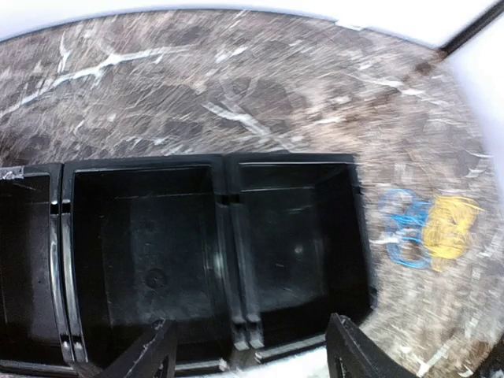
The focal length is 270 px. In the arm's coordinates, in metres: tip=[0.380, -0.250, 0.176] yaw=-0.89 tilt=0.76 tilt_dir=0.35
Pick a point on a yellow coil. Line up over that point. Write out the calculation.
Yellow coil: pixel (452, 214)
Where the gripper would land: (200, 295)
Error right in the image ≈ 0.411 m
Error up in the image ≈ 0.084 m
Image right, in the arm's axes = (cos(yaw), sin(yaw)) = (cos(-0.89), sin(-0.89)) = (0.629, -0.777)
Image up, in the arm's axes = (-sin(yaw), cos(yaw)) = (0.777, 0.629)
Move = error right × image right + error up × image up = 0.411 × (0.629, -0.777) + 0.084 × (0.777, 0.629) = (0.324, -0.267) m
Target = tip + move = (0.380, -0.250) + (0.324, -0.267) = (0.704, -0.517) m
Length of the move = √(0.324² + (-0.267)²) = 0.420 m
Lined up before the move (within 0.02 m)? 0.420 ≥ 0.02, so no
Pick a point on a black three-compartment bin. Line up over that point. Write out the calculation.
Black three-compartment bin: pixel (242, 248)
Where the gripper would land: (200, 295)
Error right in the image ≈ 0.019 m
Error up in the image ≈ 0.040 m
Image right, in the arm's axes = (cos(yaw), sin(yaw)) = (cos(-0.89), sin(-0.89)) = (0.629, -0.777)
Image up, in the arm's axes = (-sin(yaw), cos(yaw)) = (0.777, 0.629)
Move = error right × image right + error up × image up = 0.019 × (0.629, -0.777) + 0.040 × (0.777, 0.629) = (0.043, 0.010) m
Target = tip + move = (0.380, -0.250) + (0.043, 0.010) = (0.423, -0.240) m
Length of the move = √(0.043² + 0.010²) = 0.044 m
Lined up before the move (within 0.02 m)? 0.044 ≥ 0.02, so no
